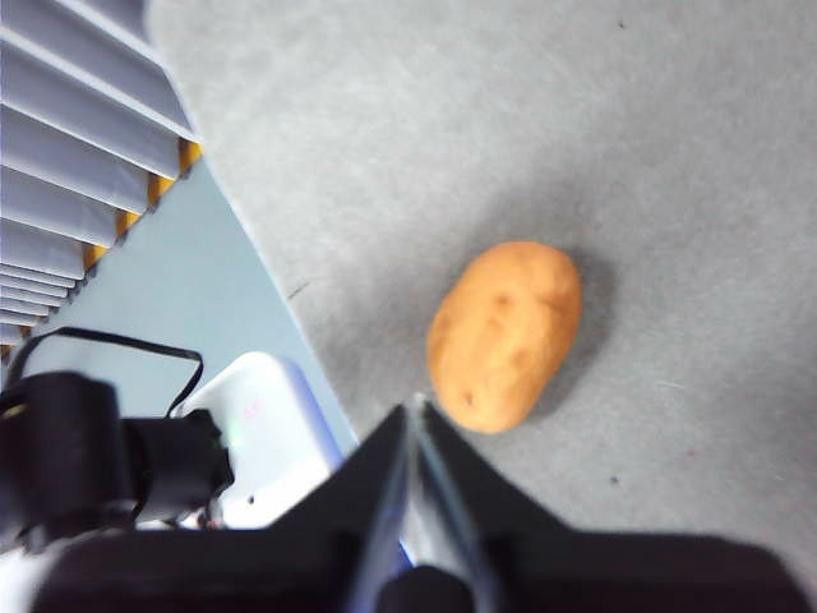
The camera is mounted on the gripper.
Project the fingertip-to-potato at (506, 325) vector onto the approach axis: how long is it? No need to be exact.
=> 11 cm.
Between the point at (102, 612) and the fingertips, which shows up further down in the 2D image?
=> The point at (102, 612).
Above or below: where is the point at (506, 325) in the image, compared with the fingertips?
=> Above.
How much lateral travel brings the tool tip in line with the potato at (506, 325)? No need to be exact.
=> Right 4 cm.
